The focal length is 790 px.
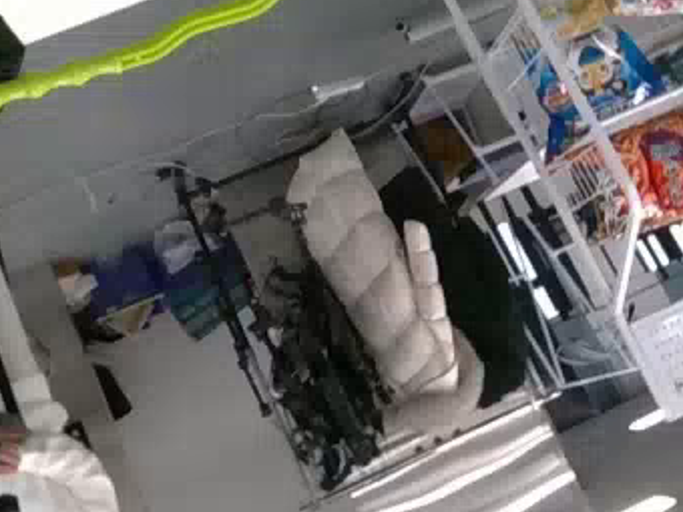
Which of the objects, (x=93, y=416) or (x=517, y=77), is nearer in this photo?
(x=517, y=77)

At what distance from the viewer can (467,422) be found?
378.1 centimetres

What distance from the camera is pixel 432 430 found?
11.371 feet

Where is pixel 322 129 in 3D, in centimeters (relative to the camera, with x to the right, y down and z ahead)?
(-9.7, -60.3, 374.6)

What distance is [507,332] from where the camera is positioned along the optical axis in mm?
3377

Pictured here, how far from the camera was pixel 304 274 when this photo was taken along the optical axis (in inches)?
127.56

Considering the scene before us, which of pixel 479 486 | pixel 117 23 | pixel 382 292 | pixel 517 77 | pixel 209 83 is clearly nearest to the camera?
pixel 517 77

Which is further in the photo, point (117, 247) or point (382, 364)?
point (117, 247)

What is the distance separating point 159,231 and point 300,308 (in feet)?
4.05

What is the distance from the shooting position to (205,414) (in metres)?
4.87

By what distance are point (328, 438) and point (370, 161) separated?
4.949 ft

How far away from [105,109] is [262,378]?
1.48 meters

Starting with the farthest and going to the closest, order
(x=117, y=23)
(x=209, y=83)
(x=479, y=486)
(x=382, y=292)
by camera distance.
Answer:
(x=479, y=486) > (x=382, y=292) > (x=209, y=83) > (x=117, y=23)

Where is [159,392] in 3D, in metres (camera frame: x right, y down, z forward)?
(-1.135, 0.849, 4.861)

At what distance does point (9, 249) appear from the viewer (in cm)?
342.2

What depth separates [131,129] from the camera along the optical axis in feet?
9.40

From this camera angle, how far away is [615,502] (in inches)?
235.89

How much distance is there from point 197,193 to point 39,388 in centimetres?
147.5

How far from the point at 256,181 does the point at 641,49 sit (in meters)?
2.46

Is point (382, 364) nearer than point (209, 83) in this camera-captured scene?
No

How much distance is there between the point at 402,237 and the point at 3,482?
82.04 inches

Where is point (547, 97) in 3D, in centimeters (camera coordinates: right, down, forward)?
(39.8, -31.3, 158.5)

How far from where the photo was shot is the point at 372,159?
409.5 cm
